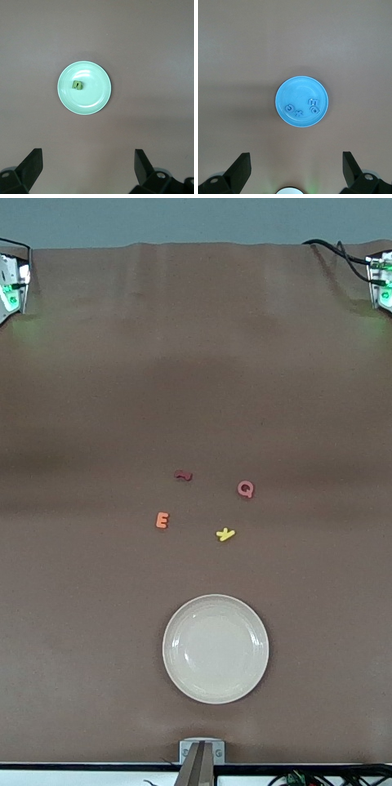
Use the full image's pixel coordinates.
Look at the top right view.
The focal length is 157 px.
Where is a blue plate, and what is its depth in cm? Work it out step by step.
Location: (294, 91)
Endpoints: (275, 101), (327, 101)
Apparent span = 327 - 275 = 52 px
Real span ≈ 19.7 cm
Depth = focal length * real span / apparent span = 157 * 19.7 / 52 = 59.5 cm
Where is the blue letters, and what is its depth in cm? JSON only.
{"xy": [298, 114], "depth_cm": 61.5}
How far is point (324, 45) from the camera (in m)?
0.56
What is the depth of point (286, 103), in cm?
60.6
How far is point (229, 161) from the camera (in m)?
0.66
